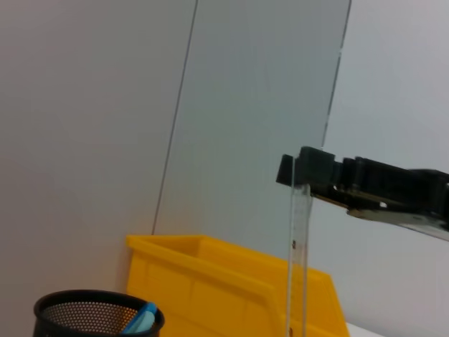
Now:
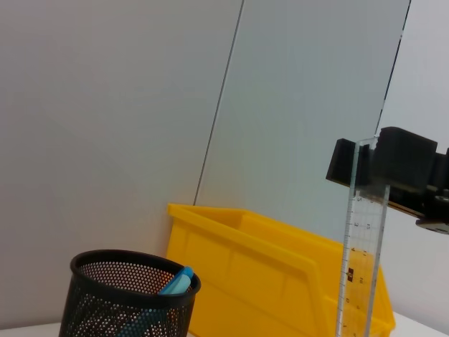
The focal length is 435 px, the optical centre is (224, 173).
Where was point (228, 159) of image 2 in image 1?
[185, 187]
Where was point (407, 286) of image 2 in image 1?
[360, 298]
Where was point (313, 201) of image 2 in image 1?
[268, 221]
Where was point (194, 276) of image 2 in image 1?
[157, 311]
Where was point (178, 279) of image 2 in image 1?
[142, 317]
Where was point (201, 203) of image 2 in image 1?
[160, 232]
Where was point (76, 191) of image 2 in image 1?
[32, 230]
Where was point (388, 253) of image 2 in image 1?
[341, 267]
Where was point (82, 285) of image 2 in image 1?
[47, 331]
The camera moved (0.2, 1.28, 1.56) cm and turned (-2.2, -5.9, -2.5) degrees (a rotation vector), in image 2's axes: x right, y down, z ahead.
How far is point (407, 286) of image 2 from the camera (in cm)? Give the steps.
In image 1: (360, 298)
Lens distortion: small
Corrected for the turn = (360, 298) rotated by (2.2, 5.9, 2.5) degrees = (404, 291)
Parallax in y = 291 − 286 = 5 px, too small to triangulate
Depth by eye ≈ 74.0 cm
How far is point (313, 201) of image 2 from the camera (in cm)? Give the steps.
In image 1: (268, 221)
Lens distortion: small
Corrected for the turn = (268, 221) rotated by (2.2, 5.9, 2.5) degrees = (312, 208)
Parallax in y = 208 − 201 = 7 px, too small to triangulate
Depth by eye ≈ 69.9 cm
